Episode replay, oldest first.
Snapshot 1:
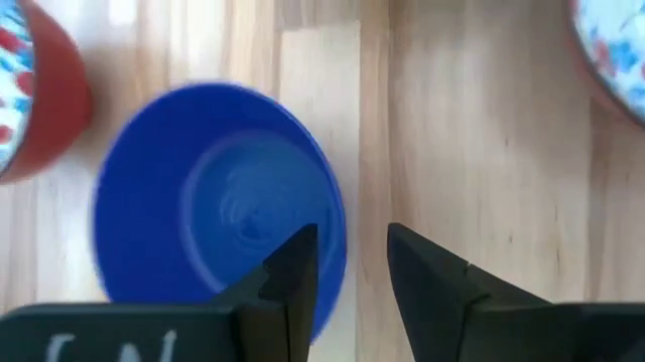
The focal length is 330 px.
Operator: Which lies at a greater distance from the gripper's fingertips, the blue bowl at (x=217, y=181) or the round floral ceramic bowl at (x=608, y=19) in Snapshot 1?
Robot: round floral ceramic bowl
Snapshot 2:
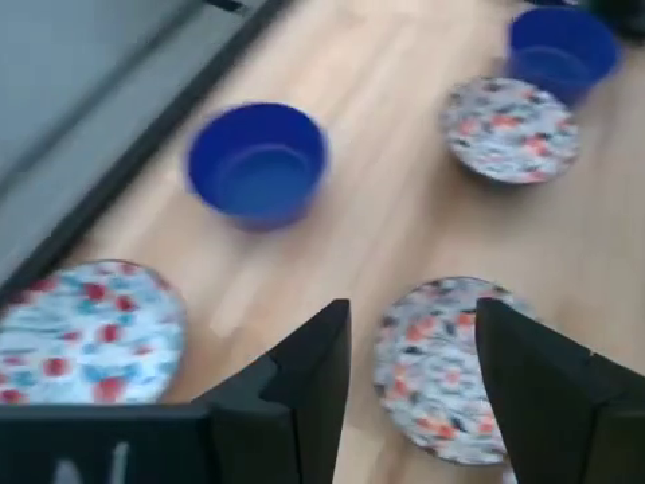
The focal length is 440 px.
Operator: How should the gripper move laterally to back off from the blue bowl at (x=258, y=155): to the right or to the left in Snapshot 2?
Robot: right
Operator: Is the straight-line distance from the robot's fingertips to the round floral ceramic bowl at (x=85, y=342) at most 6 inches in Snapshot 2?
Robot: Nope
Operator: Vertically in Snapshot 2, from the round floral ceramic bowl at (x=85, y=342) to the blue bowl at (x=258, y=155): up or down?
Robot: up
